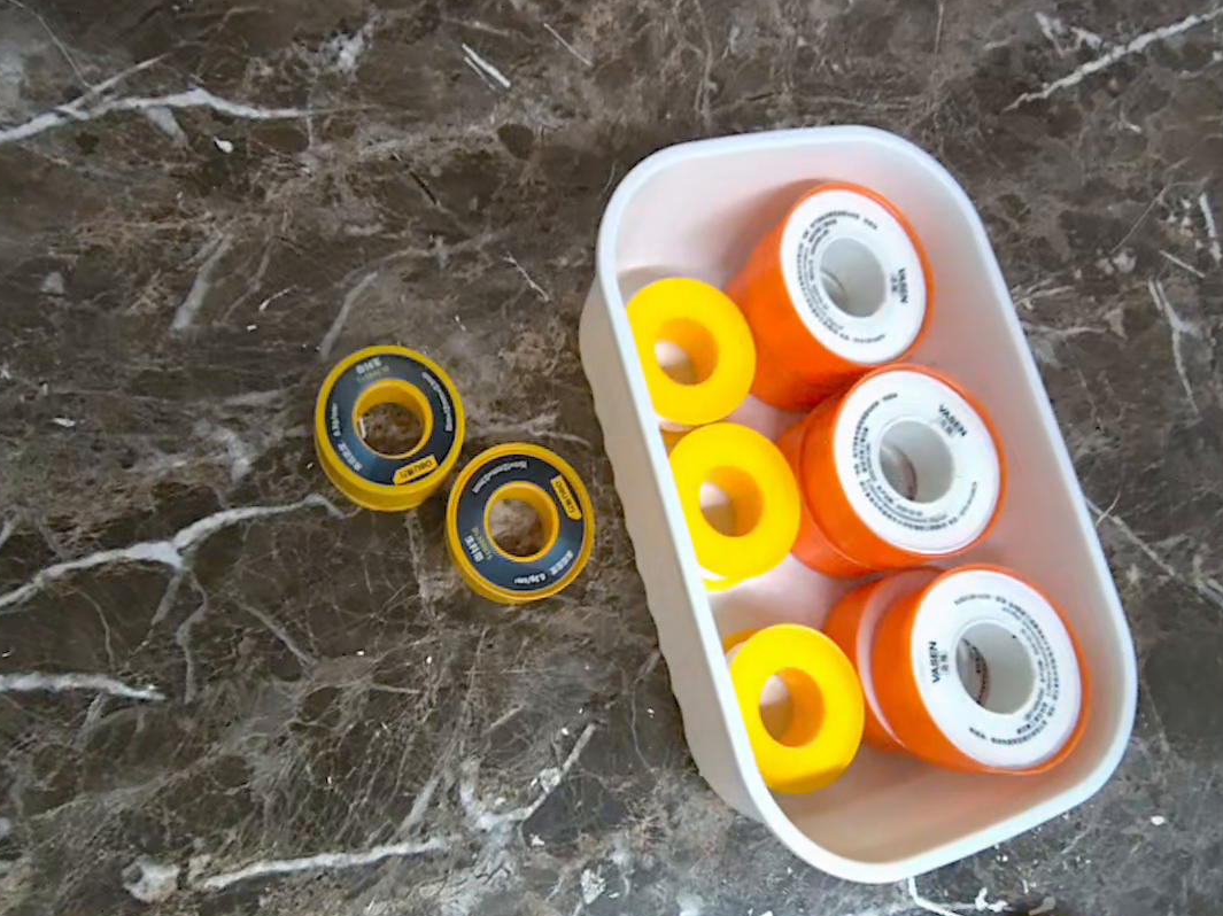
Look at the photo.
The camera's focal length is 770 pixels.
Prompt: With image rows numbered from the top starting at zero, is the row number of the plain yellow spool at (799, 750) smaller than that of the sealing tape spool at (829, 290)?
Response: No.

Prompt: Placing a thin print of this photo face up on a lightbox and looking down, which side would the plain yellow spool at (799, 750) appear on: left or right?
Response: Right.

